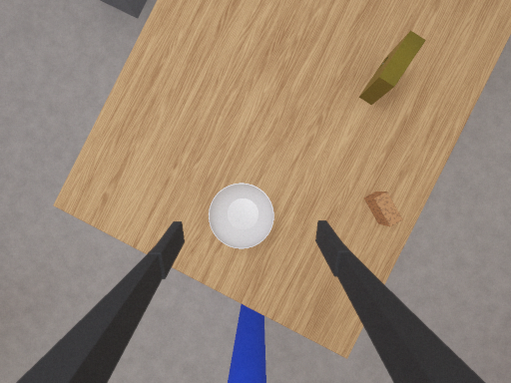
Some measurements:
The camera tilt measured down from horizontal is 88 deg.
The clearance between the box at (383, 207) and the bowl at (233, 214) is 17 cm.
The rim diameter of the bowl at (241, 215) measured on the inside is 11 cm.
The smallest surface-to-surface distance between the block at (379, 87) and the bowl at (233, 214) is 25 cm.
